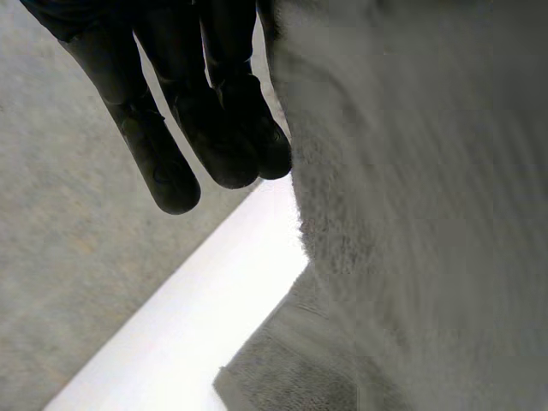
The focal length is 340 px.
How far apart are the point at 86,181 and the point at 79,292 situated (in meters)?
0.182

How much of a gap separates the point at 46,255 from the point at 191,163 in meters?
0.285

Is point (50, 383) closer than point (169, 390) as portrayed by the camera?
No

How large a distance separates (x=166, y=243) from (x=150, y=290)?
0.292 feet

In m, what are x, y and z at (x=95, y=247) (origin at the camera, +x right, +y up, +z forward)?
(-0.301, -0.066, 0.560)

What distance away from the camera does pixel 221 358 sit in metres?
0.386

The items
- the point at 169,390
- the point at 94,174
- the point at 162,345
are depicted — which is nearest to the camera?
the point at 169,390

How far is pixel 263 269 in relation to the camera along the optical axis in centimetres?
47.3

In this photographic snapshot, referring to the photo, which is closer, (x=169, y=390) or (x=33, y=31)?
(x=169, y=390)

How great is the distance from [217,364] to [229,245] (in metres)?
0.237

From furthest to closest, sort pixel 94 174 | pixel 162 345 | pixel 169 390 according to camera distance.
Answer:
pixel 94 174 → pixel 162 345 → pixel 169 390

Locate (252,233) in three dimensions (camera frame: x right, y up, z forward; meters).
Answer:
(-0.038, -0.042, 0.572)

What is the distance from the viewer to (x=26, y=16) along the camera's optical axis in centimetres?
51.1

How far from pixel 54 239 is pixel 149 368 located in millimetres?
259

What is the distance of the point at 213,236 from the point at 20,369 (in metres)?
0.359

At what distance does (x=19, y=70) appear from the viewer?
0.507 metres

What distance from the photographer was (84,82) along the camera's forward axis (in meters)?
0.553

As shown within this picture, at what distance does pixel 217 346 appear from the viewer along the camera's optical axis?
1.325 feet

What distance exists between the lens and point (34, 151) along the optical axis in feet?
1.691

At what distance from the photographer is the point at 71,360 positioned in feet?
1.773

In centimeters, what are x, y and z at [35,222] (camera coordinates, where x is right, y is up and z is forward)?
(-37.0, -2.1, 51.5)

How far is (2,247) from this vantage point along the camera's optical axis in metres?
0.493
